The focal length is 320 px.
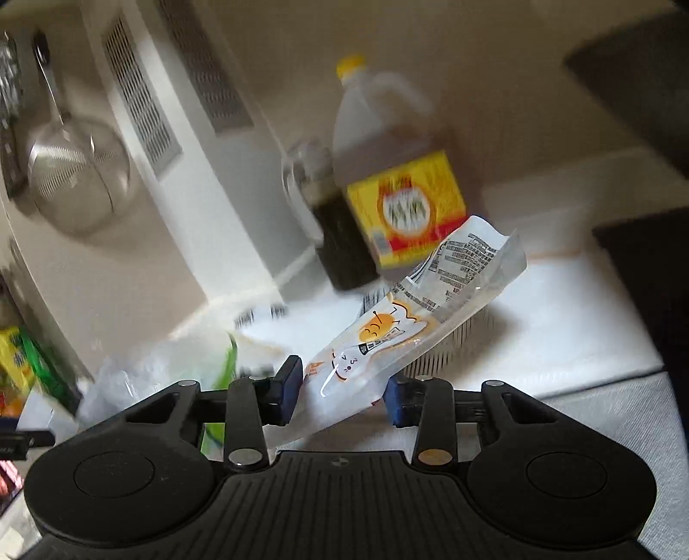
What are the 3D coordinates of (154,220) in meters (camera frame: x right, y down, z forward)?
(-0.279, -0.101, 0.414)

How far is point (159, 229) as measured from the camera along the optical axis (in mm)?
422

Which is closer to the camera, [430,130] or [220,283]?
[430,130]

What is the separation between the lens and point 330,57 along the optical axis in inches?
13.83

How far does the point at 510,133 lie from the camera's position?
0.320m

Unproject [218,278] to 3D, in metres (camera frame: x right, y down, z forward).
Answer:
(-0.178, -0.016, 0.440)

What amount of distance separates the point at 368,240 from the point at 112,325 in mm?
343

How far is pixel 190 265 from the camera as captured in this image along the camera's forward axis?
452mm

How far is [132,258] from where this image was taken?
38.1 cm

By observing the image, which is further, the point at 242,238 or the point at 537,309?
the point at 242,238

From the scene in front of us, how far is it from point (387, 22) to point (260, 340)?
1.391ft

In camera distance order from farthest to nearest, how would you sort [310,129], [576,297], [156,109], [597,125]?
[310,129] > [156,109] > [597,125] > [576,297]

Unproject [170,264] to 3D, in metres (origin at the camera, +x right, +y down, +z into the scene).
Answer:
(-0.254, -0.037, 0.431)

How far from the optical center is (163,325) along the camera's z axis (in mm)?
405

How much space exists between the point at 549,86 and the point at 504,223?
0.626 feet

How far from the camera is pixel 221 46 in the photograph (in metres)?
0.375

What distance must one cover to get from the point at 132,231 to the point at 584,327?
0.510 m

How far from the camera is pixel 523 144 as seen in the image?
32.0 centimetres

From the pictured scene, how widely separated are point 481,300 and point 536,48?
355 millimetres

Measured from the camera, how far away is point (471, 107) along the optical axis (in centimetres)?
32.3

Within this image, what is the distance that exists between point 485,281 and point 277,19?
46.7 centimetres

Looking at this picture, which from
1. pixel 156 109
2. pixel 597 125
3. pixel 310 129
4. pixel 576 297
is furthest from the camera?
pixel 310 129

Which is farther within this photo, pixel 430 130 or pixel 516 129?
pixel 516 129
